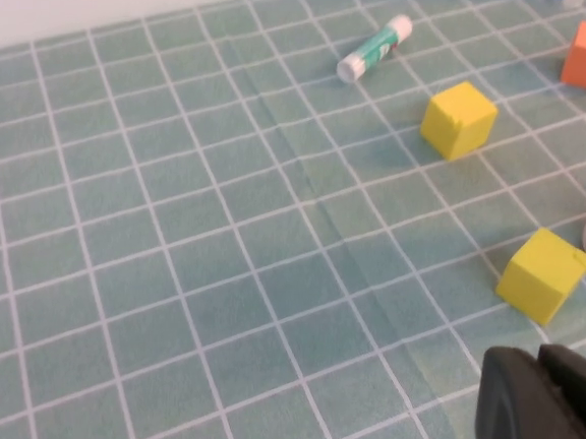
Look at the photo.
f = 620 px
Operator: Distance, point (x=466, y=19) to point (x=224, y=224) in cm?
Robot: 32
Operator: What's the length of the vector from point (x=149, y=383) to point (x=388, y=211) in cm?
Robot: 20
Operator: Compute the depth difference, point (x=466, y=19) minus point (x=386, y=333). I need it in cm.
Robot: 21
Operator: How far into the scene is point (x=499, y=300), counting from the camera in cm?
Robot: 39
Operator: If I'm looking through this camera, how far away is point (x=224, y=224) in cm?
Robot: 42
Operator: Farther one, point (x=388, y=211) or point (x=149, y=383)?
Robot: point (x=388, y=211)
Operator: Find the distance between point (x=158, y=395) and the camera. I need it in cm.
Robot: 35
